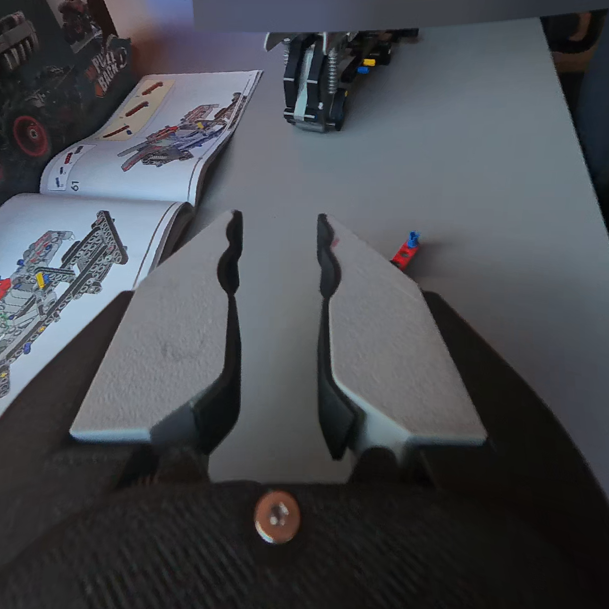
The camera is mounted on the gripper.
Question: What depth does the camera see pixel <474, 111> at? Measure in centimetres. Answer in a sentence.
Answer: The range from the camera to pixel <474, 111> is 28.0 cm.

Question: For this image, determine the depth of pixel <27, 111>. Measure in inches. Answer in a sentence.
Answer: The depth of pixel <27, 111> is 9.5 in.

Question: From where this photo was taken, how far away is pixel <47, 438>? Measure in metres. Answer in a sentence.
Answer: The camera sees pixel <47, 438> at a depth of 0.064 m.

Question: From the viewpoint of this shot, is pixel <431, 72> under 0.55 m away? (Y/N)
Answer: Y

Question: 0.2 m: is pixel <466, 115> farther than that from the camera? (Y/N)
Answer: Y

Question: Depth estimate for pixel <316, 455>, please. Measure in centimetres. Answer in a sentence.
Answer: Seen from the camera, pixel <316, 455> lies at a depth of 16.8 cm.

